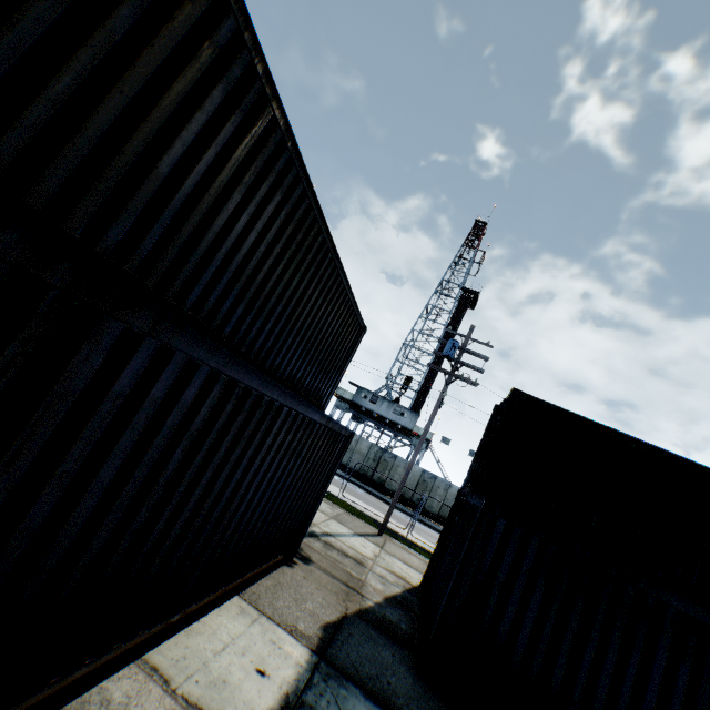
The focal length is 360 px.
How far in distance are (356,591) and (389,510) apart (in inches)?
272

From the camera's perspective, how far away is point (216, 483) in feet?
12.0

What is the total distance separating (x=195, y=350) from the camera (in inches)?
103

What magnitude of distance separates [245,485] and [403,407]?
106 feet

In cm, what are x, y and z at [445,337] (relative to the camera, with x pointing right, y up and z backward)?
(1087, 207, -4269)

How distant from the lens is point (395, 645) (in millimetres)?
6348

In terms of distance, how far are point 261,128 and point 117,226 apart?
212 cm

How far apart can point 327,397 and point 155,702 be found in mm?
7363

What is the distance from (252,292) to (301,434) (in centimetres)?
226

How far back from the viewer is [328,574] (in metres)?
7.92

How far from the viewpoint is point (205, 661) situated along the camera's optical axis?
389 cm

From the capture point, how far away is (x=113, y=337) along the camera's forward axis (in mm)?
2002

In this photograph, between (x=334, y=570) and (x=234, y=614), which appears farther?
(x=334, y=570)

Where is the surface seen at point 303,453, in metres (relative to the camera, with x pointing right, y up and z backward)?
(-0.84, -1.59, -5.76)

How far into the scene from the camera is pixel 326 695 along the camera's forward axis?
432cm

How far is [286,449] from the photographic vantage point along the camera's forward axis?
5.11 m

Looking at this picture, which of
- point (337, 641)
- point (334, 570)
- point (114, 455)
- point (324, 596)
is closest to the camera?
point (114, 455)

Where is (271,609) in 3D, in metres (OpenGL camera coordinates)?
(-1.29, -3.93, -5.48)

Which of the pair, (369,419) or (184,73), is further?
(369,419)

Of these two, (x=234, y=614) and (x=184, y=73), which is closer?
(x=184, y=73)

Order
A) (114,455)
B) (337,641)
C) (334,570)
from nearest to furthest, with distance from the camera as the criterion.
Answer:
1. (114,455)
2. (337,641)
3. (334,570)

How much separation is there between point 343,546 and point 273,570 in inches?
165

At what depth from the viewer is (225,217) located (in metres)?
4.28
